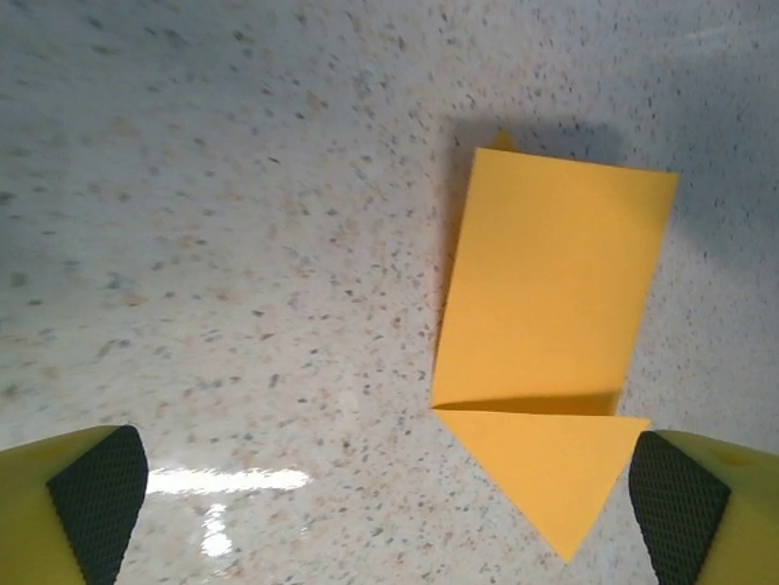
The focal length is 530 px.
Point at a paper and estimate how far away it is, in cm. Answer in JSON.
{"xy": [559, 243], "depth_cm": 20.6}
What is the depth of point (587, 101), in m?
0.23
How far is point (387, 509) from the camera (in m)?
0.19
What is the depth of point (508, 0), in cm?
19.4
